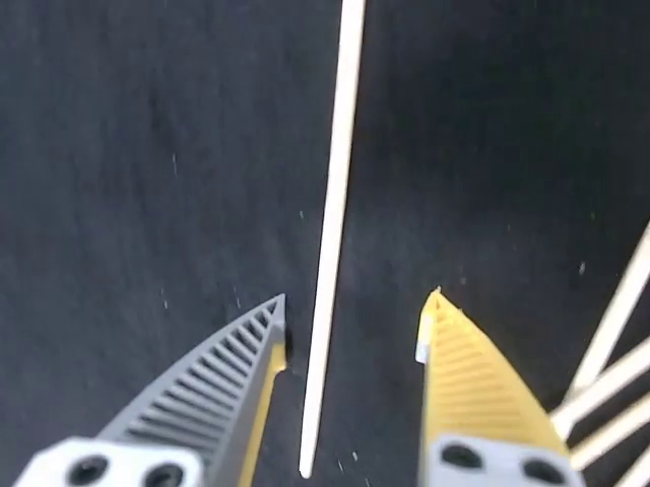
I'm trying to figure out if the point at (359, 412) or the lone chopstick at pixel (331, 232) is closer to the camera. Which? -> lone chopstick at pixel (331, 232)
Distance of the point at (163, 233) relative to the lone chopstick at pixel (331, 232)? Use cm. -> 5.6
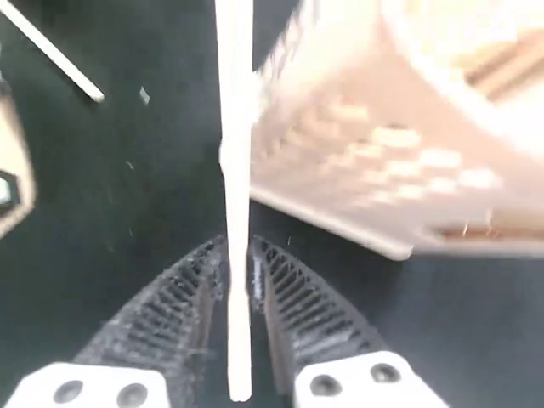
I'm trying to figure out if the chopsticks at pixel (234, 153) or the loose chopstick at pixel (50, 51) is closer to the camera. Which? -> chopsticks
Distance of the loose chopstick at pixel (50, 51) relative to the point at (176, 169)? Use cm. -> 9.0
